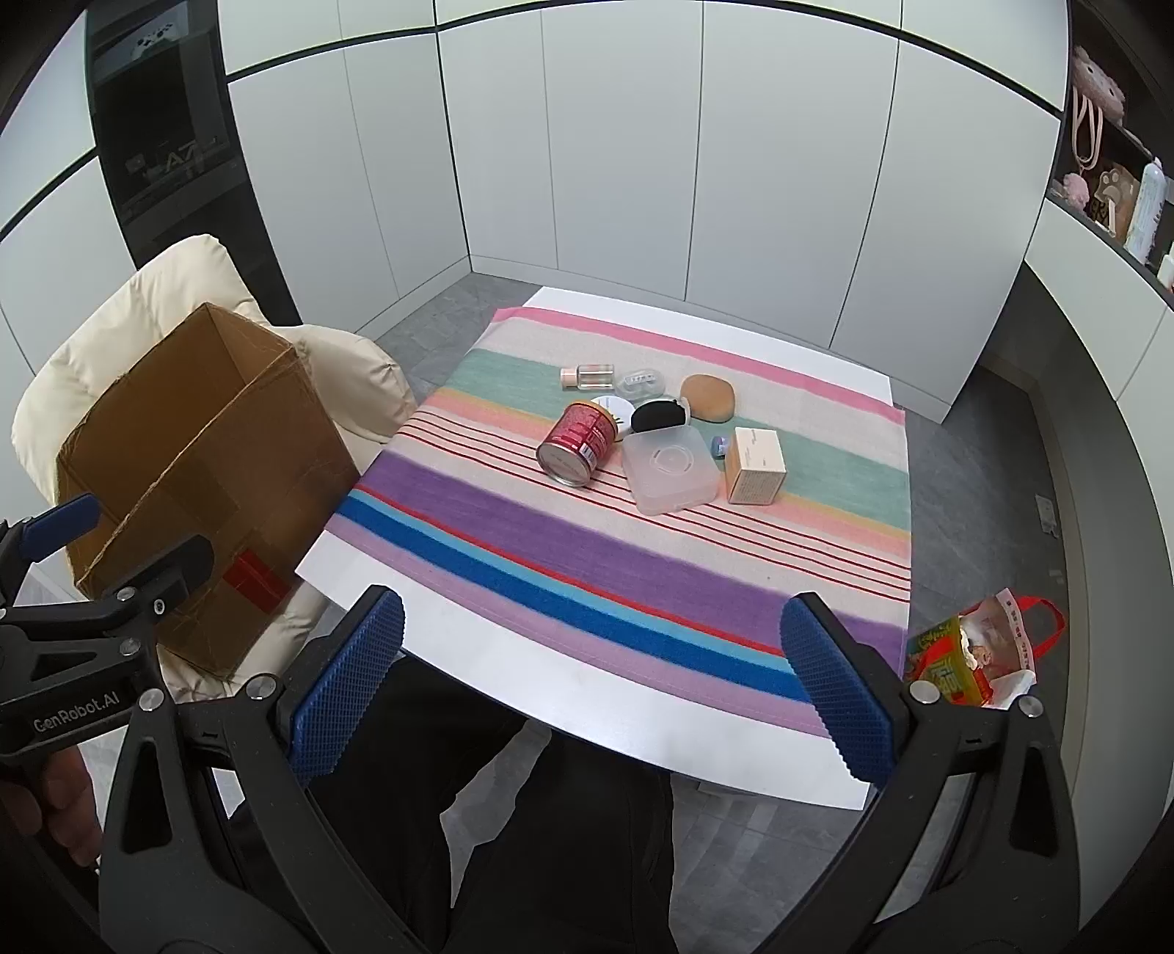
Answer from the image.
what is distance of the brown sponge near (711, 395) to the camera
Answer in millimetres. ~484mm
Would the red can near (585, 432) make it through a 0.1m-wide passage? Yes
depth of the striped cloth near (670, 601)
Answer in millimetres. ~352mm
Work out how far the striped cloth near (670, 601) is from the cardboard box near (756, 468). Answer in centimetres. ~13.5cm
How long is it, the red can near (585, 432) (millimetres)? ~80mm
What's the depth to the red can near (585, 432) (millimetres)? ~404mm
